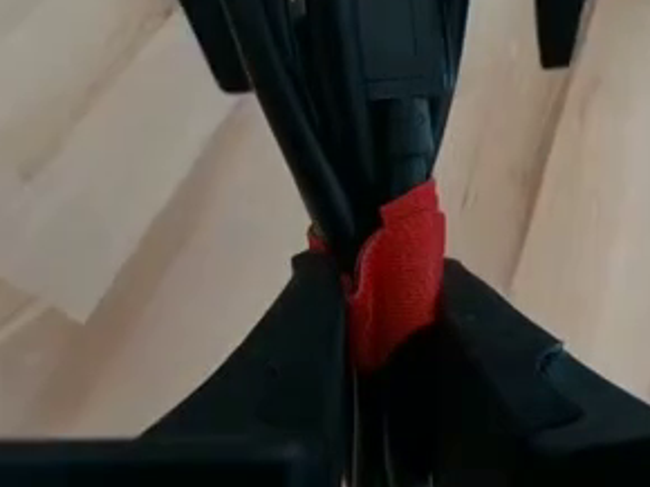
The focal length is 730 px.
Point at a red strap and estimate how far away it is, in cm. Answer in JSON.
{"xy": [400, 256], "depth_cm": 8.8}
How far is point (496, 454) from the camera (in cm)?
6.8
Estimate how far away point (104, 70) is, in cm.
30.1
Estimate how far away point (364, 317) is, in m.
0.088
